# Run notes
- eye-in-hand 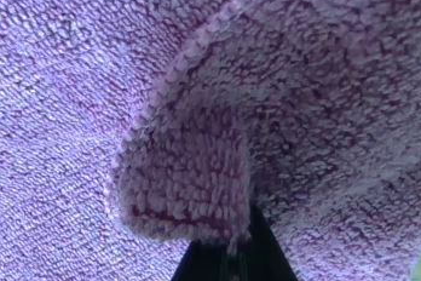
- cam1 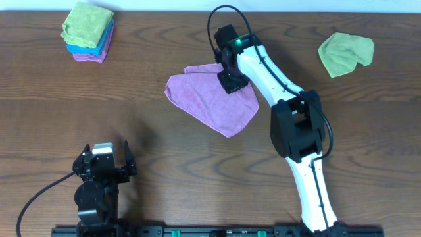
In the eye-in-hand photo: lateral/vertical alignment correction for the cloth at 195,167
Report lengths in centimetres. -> left 0.7, then up 2.1
